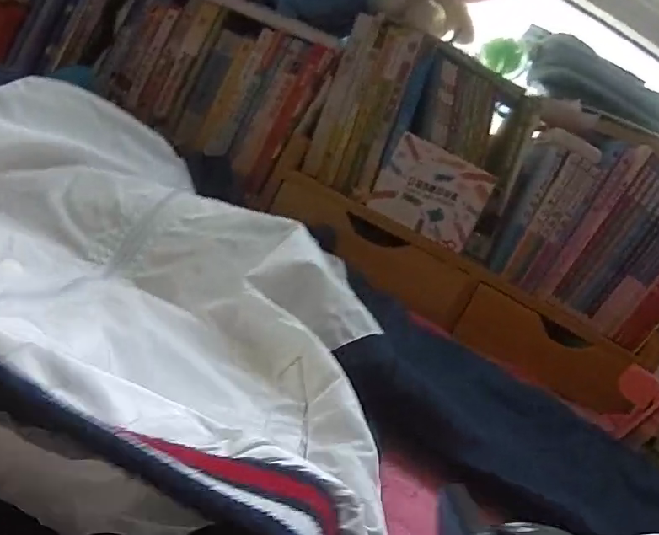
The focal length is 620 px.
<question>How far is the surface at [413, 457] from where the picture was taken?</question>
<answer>35.3 cm</answer>
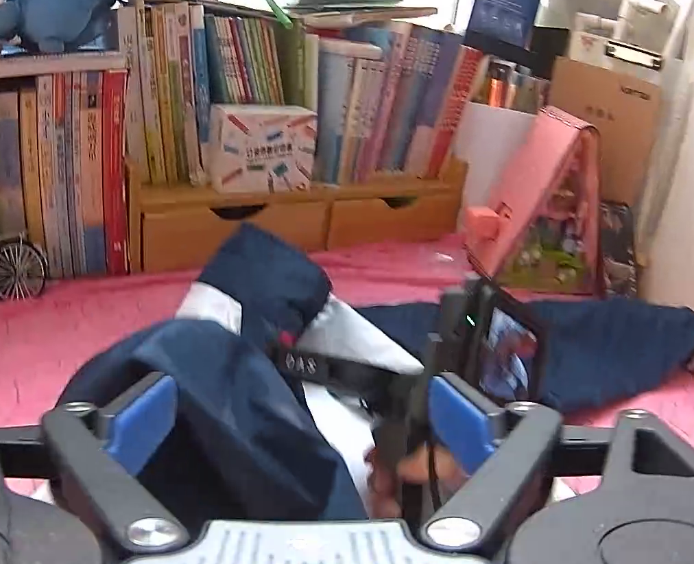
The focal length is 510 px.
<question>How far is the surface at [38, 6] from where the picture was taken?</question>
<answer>35.6 cm</answer>
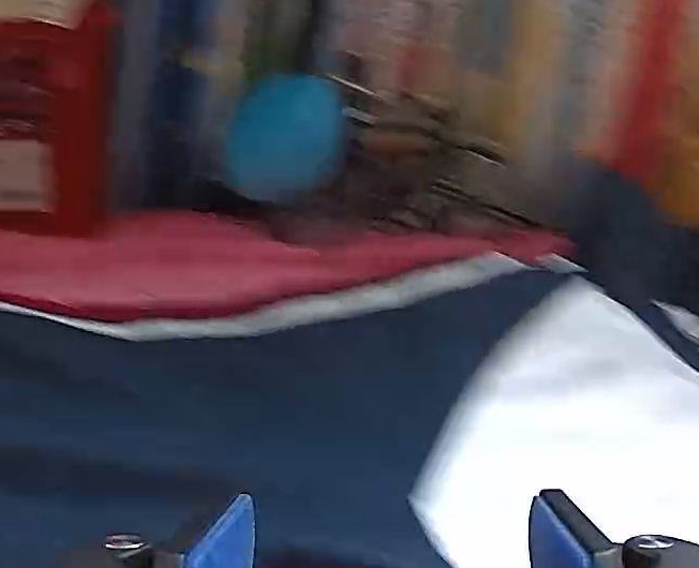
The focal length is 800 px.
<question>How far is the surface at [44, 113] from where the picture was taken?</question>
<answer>41.5 cm</answer>
